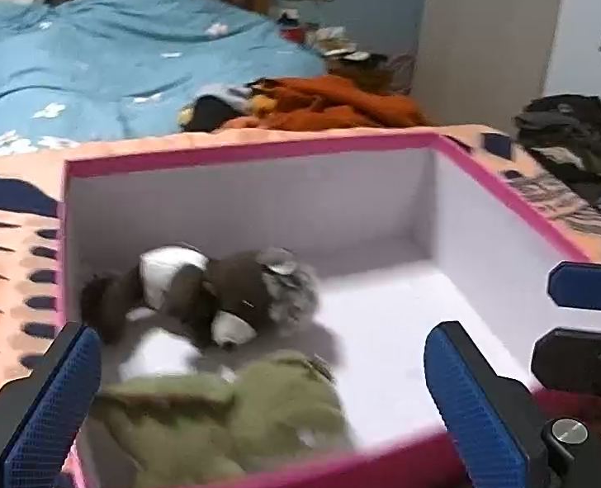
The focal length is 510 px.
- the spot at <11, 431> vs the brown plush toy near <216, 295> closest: spot at <11, 431>
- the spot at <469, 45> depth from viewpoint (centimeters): 204.6
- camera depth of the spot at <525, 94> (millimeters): 1807
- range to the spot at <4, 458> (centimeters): 6.6
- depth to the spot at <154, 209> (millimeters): 338
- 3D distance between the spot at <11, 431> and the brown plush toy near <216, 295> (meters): 0.234
